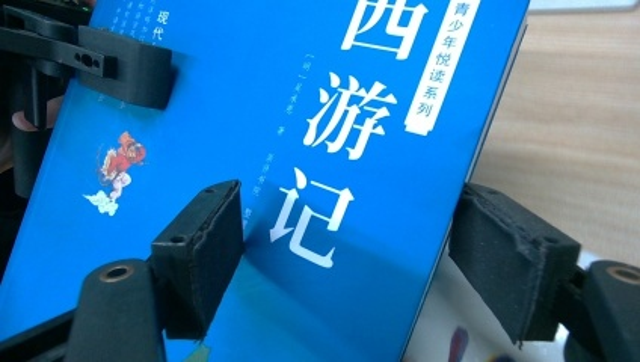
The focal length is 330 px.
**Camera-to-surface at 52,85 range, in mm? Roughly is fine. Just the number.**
180

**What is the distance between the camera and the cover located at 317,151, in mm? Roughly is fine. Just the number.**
100

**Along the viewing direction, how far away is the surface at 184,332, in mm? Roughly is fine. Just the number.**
68

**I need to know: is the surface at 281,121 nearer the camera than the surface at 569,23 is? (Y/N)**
Y

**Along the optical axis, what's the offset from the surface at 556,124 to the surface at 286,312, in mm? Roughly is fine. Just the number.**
-59

